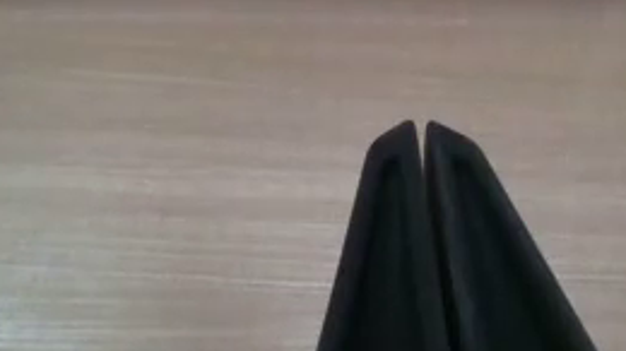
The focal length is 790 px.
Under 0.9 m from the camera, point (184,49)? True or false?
True.

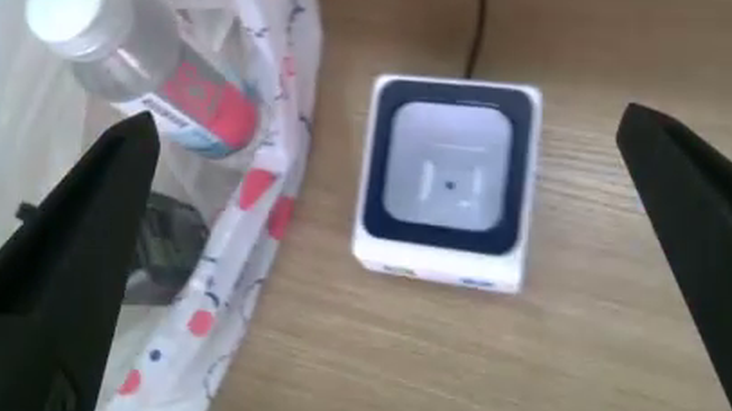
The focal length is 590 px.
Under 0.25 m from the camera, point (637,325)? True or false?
False.

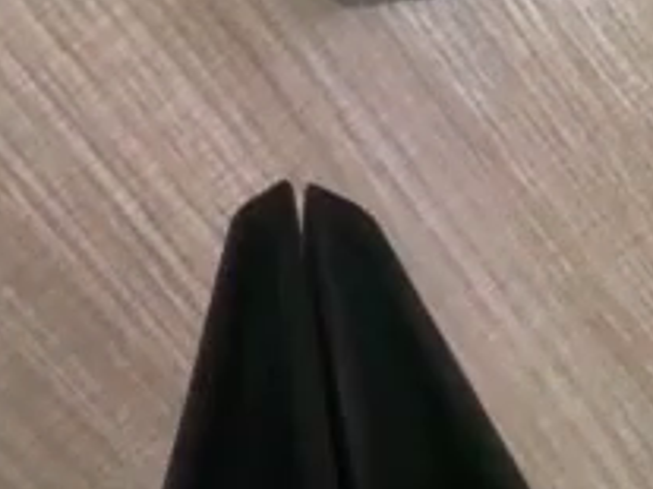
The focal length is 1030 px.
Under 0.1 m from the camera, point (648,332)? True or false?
False.

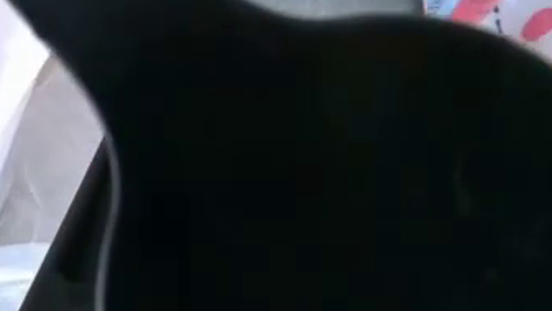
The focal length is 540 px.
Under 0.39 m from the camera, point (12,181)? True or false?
True.

